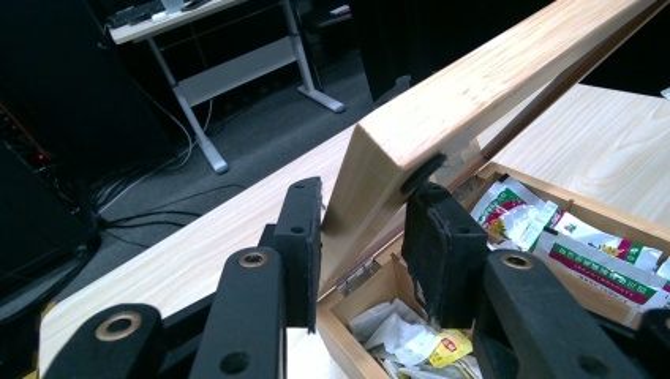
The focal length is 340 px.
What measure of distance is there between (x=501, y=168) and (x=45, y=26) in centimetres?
166.6

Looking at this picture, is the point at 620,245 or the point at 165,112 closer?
the point at 620,245

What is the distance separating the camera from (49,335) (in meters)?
0.39

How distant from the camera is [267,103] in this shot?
2303 mm

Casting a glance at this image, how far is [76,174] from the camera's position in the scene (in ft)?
5.61

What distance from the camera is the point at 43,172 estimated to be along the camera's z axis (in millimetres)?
1463

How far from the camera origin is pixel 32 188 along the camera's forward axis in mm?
1258

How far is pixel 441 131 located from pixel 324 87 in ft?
7.72

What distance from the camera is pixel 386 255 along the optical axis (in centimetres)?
28.1

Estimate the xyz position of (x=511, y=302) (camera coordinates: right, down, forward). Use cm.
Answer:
(3.1, 2.0, 6.0)

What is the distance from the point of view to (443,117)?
0.07 metres

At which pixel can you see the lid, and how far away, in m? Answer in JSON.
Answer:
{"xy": [465, 95], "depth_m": 0.074}

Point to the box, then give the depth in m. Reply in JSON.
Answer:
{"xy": [372, 291], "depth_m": 0.277}

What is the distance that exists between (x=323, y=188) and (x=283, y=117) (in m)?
1.71

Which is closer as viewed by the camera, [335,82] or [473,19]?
[473,19]

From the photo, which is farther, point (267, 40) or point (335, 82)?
point (335, 82)

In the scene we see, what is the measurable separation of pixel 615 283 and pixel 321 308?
19.9 centimetres

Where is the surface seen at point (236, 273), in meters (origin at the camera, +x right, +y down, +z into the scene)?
(-0.019, 0.016, 0.066)

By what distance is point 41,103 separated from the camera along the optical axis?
4.792 feet
